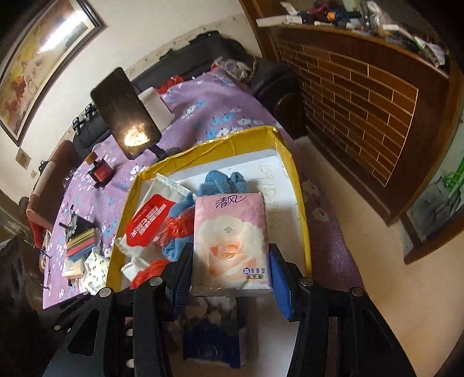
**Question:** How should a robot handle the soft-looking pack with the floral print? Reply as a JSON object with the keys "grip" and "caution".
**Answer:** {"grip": "hold it gently by its two opposite sides", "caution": "avoid squeezing hard, as the soft pack could crumple or tear"}

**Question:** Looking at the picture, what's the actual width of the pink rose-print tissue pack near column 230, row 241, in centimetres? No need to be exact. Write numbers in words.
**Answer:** five centimetres

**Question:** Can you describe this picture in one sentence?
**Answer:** A black gripper holds a pink floral pack over a yellow-rimmed container of assorted items, on a table with a patterned purple cloth in a furnished room.

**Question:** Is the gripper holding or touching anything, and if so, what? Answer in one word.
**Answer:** Pack

